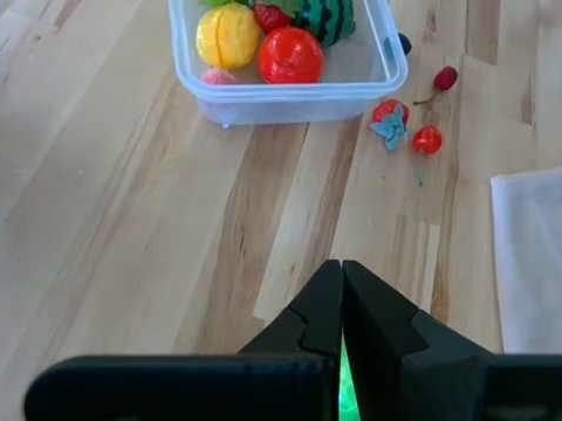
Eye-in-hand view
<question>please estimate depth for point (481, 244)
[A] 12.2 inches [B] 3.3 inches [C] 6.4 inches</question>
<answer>[A]</answer>
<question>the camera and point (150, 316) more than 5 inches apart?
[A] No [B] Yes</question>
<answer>[B]</answer>
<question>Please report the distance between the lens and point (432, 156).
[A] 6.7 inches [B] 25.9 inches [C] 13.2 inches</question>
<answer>[C]</answer>
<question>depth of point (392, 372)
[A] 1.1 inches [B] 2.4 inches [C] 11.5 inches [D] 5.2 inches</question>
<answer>[B]</answer>
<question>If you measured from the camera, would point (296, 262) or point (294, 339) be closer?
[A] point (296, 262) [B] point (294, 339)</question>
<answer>[B]</answer>
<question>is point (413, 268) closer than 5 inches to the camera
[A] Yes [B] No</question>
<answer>[B]</answer>
